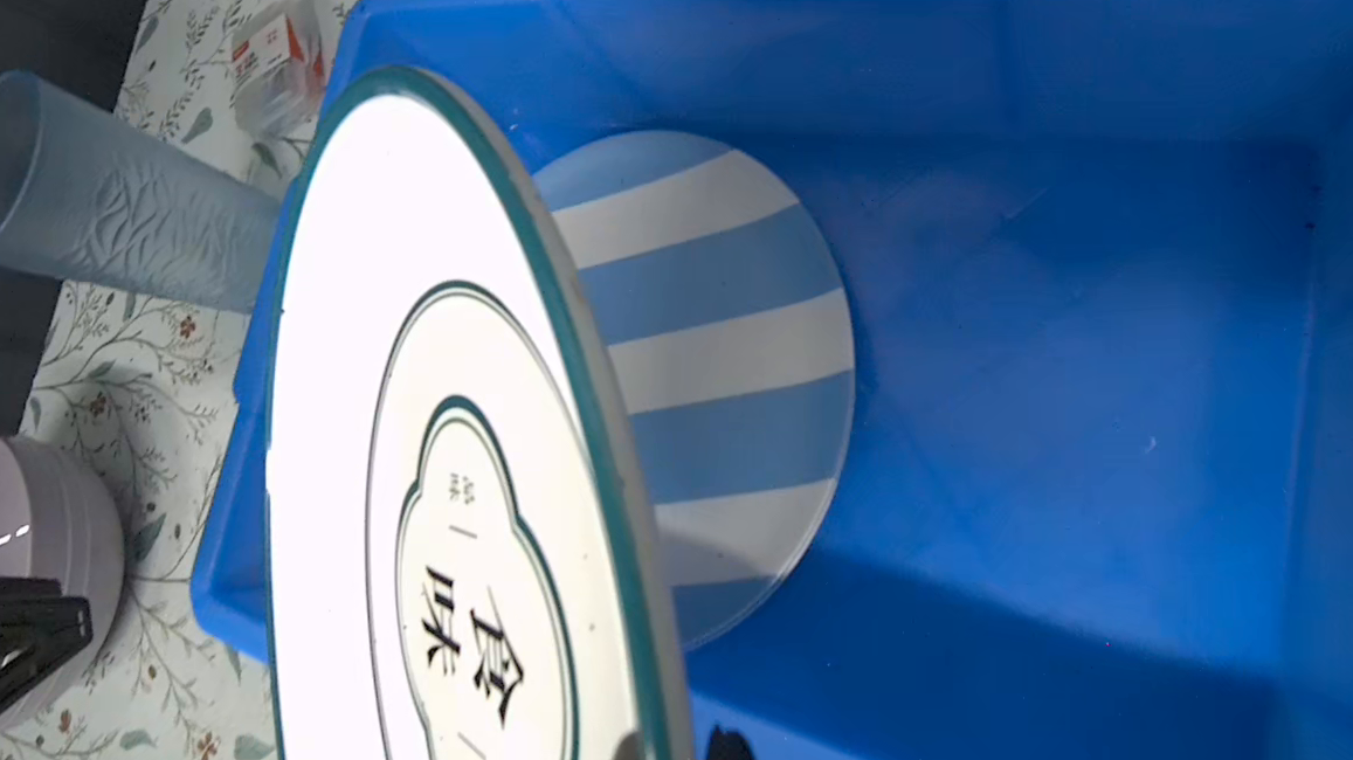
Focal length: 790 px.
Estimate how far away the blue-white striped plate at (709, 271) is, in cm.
30.2
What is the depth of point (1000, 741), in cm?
25.0
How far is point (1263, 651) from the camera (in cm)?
22.6
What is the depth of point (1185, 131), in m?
0.259
